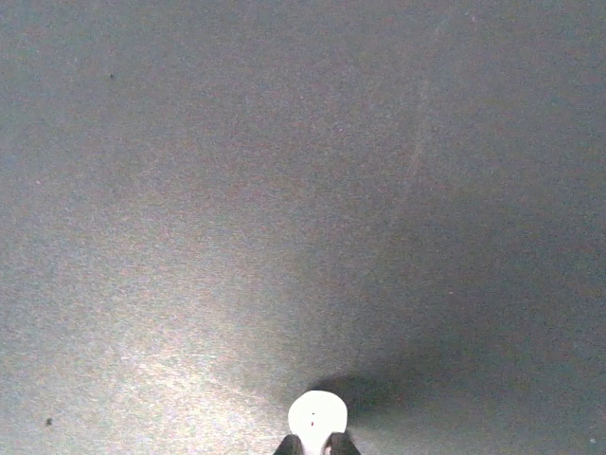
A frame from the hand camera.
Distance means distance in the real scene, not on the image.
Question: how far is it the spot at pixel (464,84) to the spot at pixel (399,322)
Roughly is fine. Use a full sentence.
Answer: The direct distance between the spot at pixel (464,84) and the spot at pixel (399,322) works out to 7 centimeters.

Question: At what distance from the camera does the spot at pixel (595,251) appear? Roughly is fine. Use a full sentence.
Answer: The camera sees the spot at pixel (595,251) at a depth of 11 centimeters.

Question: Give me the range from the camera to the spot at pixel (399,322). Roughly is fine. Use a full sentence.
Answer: Measured from the camera, the spot at pixel (399,322) is 12 centimeters away.

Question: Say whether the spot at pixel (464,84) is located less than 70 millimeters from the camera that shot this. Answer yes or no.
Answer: no

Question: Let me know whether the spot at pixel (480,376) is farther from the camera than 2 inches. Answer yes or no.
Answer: yes

